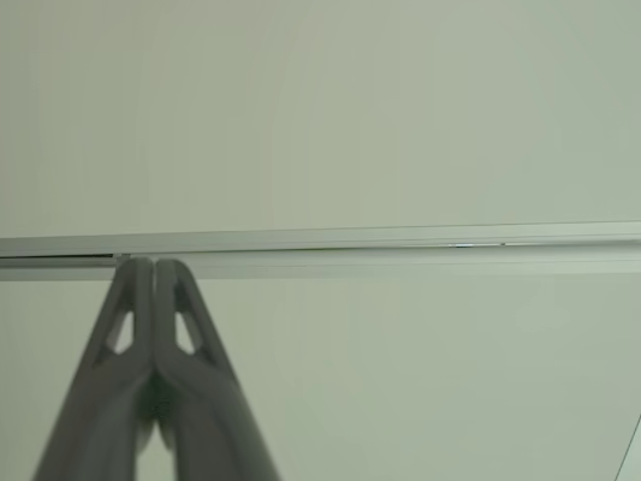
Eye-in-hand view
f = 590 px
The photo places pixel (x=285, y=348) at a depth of 831mm.
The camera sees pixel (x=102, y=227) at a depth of 691mm.
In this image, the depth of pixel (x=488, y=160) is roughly 777mm.
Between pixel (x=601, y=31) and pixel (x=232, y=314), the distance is 538mm.
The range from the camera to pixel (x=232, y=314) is 786mm.
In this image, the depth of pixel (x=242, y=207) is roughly 725mm.
